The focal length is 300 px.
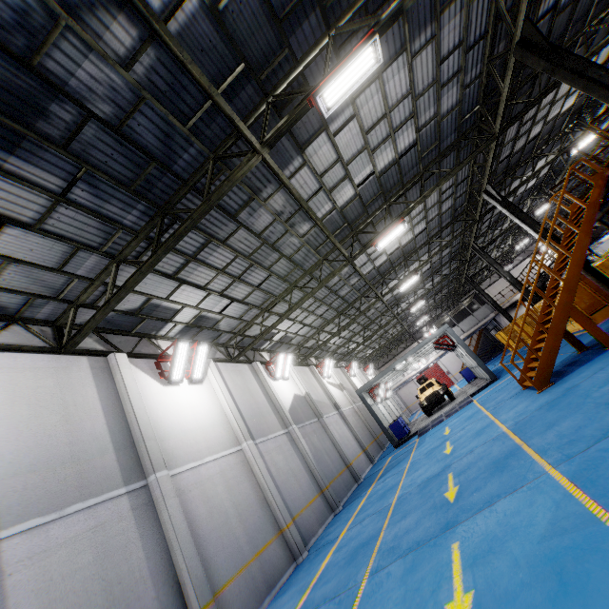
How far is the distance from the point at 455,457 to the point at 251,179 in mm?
10351

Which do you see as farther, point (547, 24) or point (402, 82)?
point (547, 24)

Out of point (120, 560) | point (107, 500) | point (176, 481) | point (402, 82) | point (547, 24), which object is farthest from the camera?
point (547, 24)

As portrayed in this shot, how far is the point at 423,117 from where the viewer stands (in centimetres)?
1073

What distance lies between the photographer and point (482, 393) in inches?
704

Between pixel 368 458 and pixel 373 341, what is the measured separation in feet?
53.1

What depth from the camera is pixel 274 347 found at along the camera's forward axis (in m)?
19.9

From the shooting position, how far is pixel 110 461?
7473mm

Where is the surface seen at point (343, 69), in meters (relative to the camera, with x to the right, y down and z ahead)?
(0.78, -4.65, 6.04)

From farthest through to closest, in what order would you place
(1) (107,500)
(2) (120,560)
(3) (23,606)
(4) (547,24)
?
(4) (547,24), (1) (107,500), (2) (120,560), (3) (23,606)

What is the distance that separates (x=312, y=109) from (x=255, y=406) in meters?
11.8

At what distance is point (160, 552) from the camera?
6984 millimetres

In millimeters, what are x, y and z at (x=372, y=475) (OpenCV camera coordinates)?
(3729, 9361, 16688)

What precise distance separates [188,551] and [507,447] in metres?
7.97

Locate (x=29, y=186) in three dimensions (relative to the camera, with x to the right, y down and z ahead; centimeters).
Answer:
(-536, -231, 595)

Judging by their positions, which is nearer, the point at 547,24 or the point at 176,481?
the point at 176,481

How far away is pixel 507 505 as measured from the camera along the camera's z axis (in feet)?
16.0

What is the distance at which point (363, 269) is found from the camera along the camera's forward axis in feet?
59.4

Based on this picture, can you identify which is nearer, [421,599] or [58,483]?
[421,599]

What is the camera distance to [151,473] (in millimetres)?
7871

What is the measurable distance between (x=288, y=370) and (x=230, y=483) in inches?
358

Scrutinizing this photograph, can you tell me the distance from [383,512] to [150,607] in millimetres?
6121

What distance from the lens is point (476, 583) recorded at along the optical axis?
12.2ft
